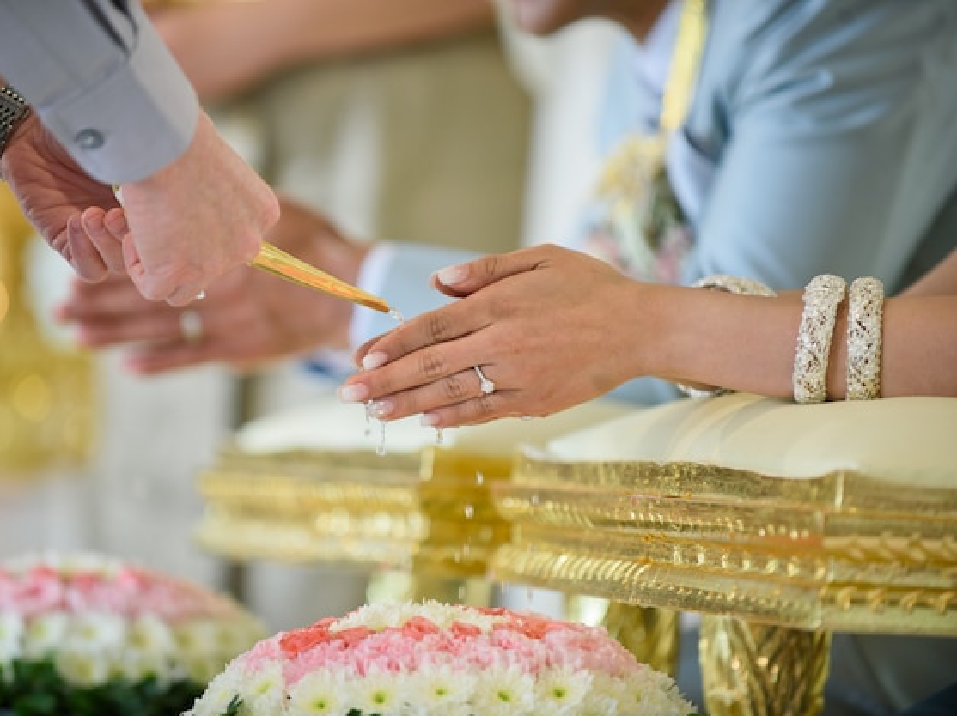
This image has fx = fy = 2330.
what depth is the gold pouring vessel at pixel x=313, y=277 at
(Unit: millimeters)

It's 1272mm away.

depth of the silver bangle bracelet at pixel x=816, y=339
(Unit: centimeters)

125cm, roughly.

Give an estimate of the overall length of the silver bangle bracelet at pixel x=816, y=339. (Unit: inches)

3in end to end.

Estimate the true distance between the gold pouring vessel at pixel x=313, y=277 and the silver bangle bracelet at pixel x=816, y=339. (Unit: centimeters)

approx 27cm

